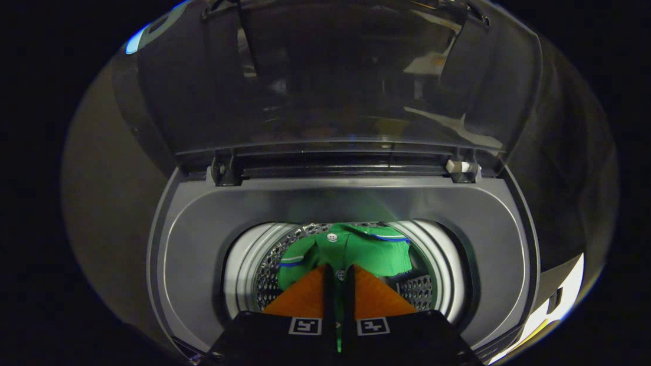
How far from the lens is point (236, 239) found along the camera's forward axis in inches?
7.71

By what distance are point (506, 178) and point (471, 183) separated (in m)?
0.066

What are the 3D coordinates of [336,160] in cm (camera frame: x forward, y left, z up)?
(16.4, -0.9, 2.2)

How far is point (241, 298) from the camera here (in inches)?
6.29

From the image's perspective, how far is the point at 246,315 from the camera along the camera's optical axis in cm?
6.4

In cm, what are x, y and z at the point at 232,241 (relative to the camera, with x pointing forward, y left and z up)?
(19.2, 10.7, -7.3)

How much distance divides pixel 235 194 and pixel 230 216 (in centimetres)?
3.8

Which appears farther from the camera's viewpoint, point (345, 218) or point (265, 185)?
point (345, 218)

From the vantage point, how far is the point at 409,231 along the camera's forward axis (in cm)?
18.5

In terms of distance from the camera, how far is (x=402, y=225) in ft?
0.617

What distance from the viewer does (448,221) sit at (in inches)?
7.01

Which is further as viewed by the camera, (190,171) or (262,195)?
(190,171)

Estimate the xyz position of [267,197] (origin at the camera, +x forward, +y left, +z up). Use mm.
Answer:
(157, 49, -13)

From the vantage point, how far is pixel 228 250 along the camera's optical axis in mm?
189

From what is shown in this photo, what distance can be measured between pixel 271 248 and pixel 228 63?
0.650ft

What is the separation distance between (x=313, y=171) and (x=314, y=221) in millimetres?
62

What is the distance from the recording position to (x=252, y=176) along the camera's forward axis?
0.527 feet

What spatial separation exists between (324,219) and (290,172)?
62mm

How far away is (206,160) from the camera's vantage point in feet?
0.546

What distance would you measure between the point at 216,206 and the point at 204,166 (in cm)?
5.2

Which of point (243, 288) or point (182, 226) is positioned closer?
point (182, 226)
